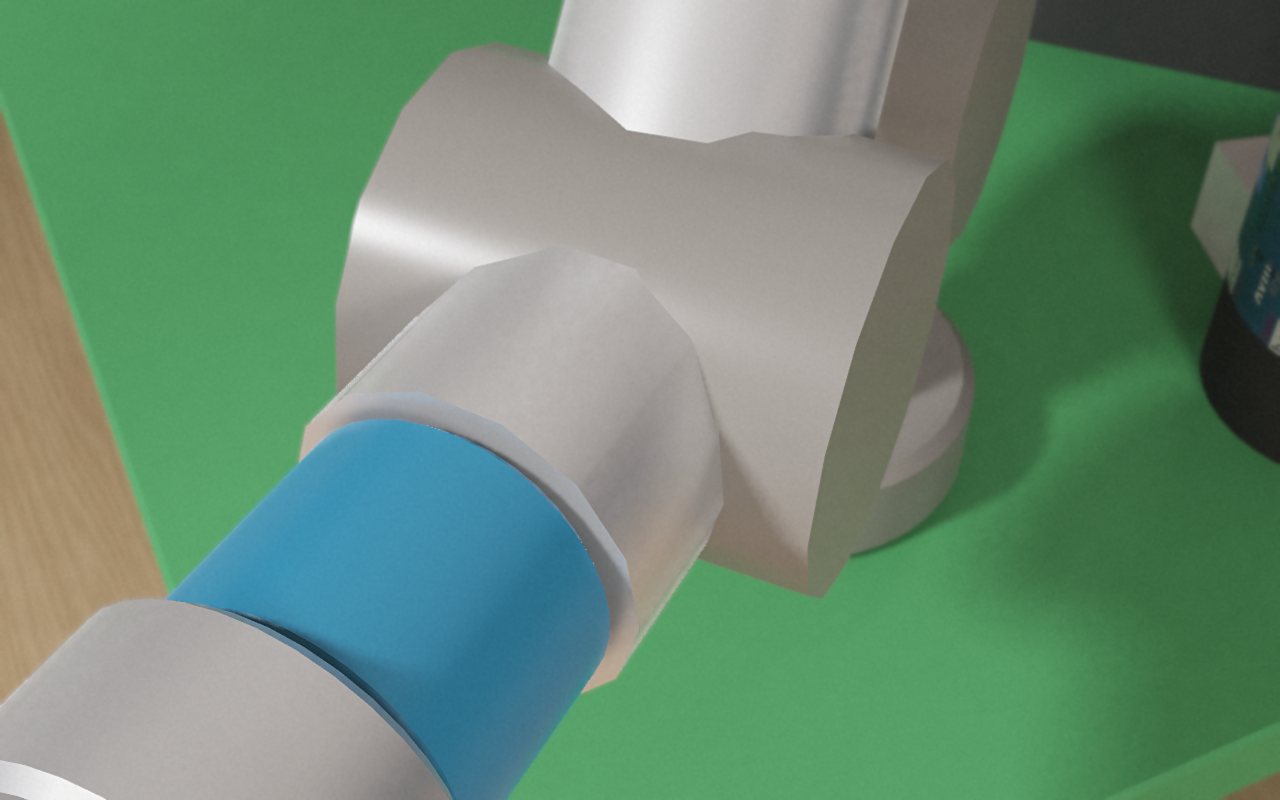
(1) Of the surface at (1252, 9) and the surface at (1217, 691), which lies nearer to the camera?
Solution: surface at (1217, 691)
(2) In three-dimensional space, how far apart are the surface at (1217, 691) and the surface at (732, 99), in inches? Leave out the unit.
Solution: 10.9
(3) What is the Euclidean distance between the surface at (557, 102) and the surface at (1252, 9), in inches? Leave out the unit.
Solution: 17.6
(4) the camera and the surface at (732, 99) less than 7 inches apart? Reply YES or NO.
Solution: NO
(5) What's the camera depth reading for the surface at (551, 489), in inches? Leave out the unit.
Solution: 10.2
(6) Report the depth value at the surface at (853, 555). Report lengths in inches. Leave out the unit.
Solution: 20.7
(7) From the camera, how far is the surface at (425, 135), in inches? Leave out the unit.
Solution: 11.8
